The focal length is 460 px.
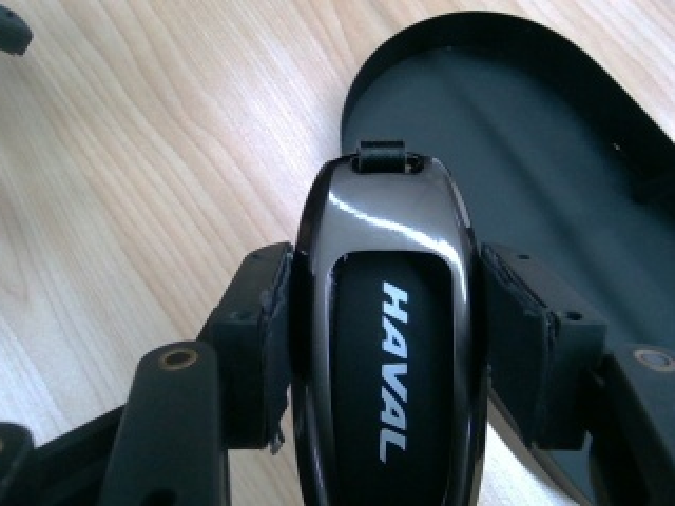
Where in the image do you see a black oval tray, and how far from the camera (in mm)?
[576,135], 265 mm

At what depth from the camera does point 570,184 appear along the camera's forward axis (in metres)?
0.26

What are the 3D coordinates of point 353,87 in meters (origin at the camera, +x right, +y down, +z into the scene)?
(0.009, -0.088, 0.244)

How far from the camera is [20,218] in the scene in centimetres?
25.0

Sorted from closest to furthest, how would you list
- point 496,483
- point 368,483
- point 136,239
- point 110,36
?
point 368,483, point 496,483, point 136,239, point 110,36

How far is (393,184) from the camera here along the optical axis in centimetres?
8.5

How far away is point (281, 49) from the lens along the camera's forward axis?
0.906 ft

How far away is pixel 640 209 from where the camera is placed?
0.835ft

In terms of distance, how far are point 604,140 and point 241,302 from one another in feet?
0.88

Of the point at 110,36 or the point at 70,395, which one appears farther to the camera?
the point at 110,36

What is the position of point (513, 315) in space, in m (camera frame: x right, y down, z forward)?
(0.029, 0.010, 0.075)

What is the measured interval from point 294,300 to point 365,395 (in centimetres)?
2.2

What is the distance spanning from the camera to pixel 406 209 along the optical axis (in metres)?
0.08

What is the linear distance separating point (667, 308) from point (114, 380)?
0.956 feet

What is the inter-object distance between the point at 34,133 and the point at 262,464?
0.22 meters

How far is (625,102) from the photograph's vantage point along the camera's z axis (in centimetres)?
24.1

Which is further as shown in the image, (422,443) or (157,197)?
(157,197)

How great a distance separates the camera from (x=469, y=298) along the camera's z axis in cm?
8.1
